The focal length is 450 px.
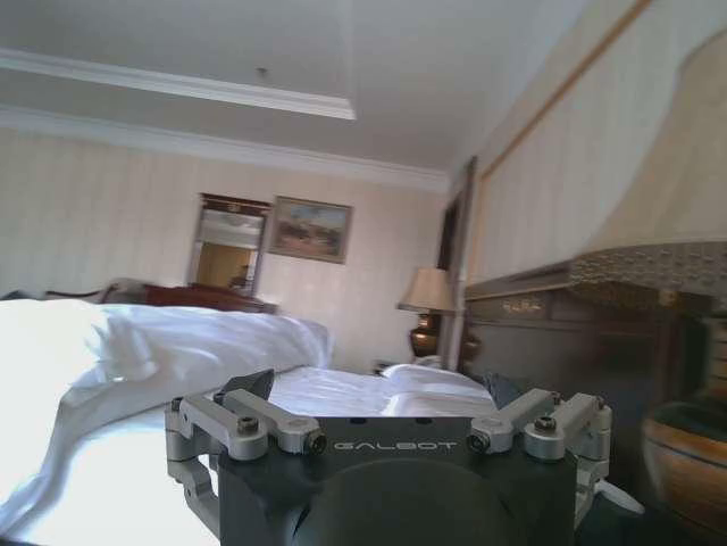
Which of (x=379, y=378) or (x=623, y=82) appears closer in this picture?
(x=623, y=82)

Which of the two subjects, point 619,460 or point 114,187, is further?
point 114,187

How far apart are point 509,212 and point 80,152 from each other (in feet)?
14.621

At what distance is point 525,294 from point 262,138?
3.378 metres

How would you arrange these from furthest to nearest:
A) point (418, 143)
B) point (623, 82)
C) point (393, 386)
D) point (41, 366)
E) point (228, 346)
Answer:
point (418, 143), point (393, 386), point (228, 346), point (623, 82), point (41, 366)

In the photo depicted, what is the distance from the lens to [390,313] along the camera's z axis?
14.661 ft

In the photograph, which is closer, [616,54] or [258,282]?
[616,54]

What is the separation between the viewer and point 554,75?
196.5 centimetres

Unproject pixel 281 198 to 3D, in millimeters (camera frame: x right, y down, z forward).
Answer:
(-790, -787, 4565)

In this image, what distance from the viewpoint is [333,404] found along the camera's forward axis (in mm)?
1661

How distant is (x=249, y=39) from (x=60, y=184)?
9.645 feet

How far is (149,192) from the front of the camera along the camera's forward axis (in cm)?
458.4

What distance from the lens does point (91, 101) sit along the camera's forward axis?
410.9 centimetres

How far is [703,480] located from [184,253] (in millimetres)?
4613

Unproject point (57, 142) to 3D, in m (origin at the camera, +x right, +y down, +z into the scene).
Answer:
(-3.155, -1.389, 4.626)

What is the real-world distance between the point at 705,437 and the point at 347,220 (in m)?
4.172

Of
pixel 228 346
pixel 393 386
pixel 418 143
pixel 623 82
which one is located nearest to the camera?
pixel 623 82

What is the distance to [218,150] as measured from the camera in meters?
4.619

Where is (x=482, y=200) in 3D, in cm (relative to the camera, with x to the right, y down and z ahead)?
(82.8, -49.8, 297.3)

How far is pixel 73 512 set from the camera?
0.846 metres

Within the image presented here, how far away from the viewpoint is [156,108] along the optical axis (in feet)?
13.303

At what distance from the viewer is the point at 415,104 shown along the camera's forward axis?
327.9 centimetres

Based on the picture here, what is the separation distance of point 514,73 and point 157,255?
3676mm
